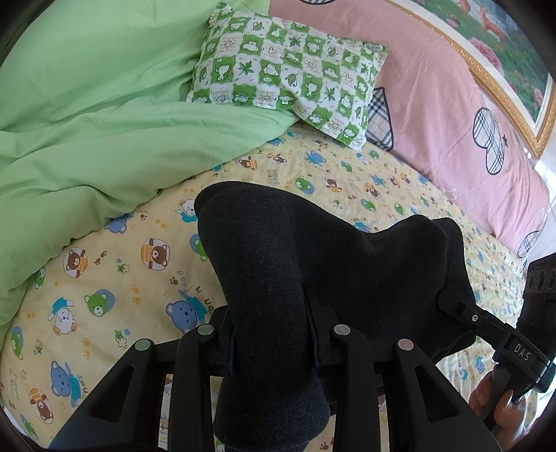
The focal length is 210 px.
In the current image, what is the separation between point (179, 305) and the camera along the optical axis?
15.8 cm

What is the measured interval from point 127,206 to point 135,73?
0.858 feet

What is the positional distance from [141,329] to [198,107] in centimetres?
28.0

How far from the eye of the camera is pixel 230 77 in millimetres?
266

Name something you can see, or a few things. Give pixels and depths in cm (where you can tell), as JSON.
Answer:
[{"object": "dark charcoal pants", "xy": [312, 264], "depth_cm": 12.8}, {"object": "yellow bear-print sheet", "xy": [104, 278], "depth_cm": 14.3}, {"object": "green duvet", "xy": [87, 121]}, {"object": "green-and-white checked pillow", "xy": [288, 72], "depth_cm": 27.7}]

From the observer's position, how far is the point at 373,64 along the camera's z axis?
30.9 centimetres

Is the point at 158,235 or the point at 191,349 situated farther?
the point at 158,235

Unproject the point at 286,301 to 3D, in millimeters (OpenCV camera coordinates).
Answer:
(5, 29, 86)

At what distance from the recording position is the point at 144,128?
198 mm

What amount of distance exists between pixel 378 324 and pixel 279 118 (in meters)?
0.344

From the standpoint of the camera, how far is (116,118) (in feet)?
0.586

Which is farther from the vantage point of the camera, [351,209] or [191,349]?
[351,209]

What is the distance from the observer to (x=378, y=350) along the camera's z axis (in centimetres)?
6.8

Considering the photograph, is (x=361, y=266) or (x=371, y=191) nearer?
(x=361, y=266)

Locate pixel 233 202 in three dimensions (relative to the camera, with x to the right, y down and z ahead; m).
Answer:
(-0.021, -0.015, 0.107)

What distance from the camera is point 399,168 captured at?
421 millimetres

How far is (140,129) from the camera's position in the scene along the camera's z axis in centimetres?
19.1

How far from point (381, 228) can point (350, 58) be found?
0.331 m
